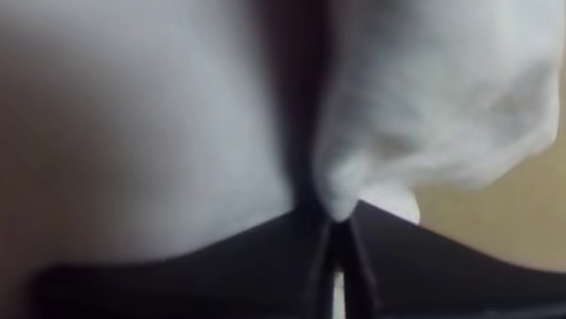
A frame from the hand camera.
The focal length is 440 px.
nearer to lens (the spot at (x=537, y=193) / the spot at (x=564, y=242)) = the spot at (x=564, y=242)
depth to the spot at (x=551, y=222) = 17.3 centimeters
excess range of the spot at (x=565, y=60) relative to the spot at (x=529, y=180) = 5.5 centimeters
the spot at (x=553, y=204) depth (from camera) = 17.9 centimeters
